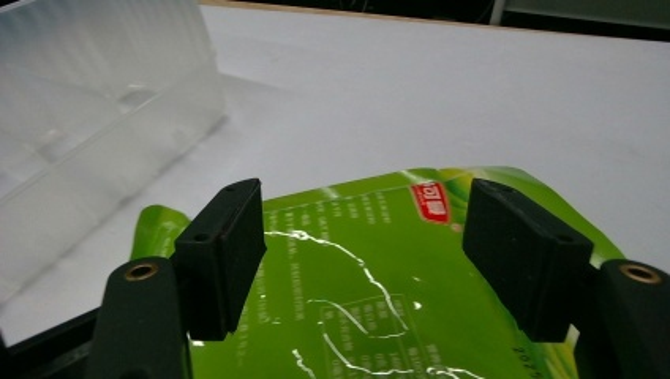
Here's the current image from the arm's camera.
### Based on this photo, what's the distance between the surface at x=392, y=112 and the green bag @ x=356, y=285? Give it in mm. Number only.
165

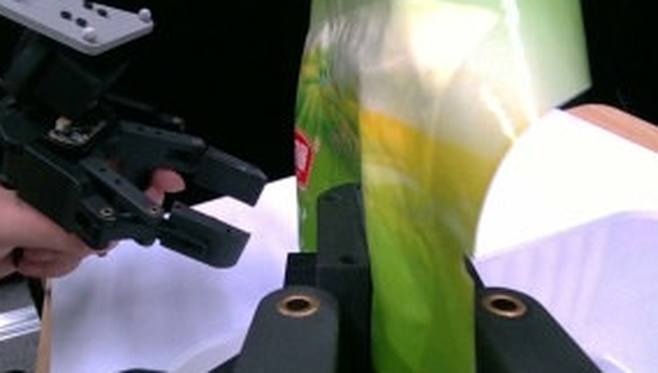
### Based on this photo, what's the distance between the surface at x=527, y=237 and the tub @ x=649, y=290? Give it in mm. Number only.
127

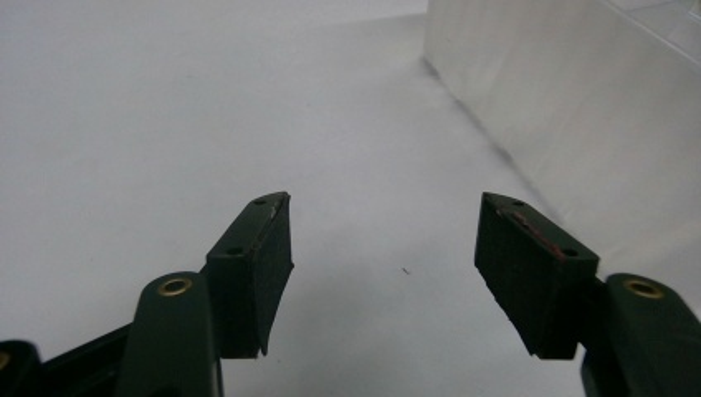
### Based on this photo, what's the distance between the container wall @ x=571, y=108 and the surface at x=291, y=171? Give it in mm. Number only.
135

